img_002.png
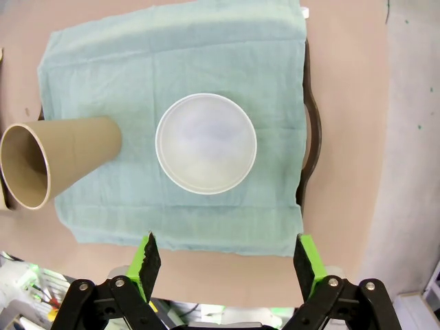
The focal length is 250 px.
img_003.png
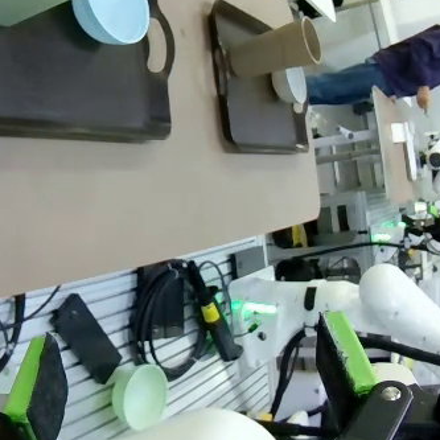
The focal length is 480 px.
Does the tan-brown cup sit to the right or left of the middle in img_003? Right.
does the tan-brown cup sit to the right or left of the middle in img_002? Left.
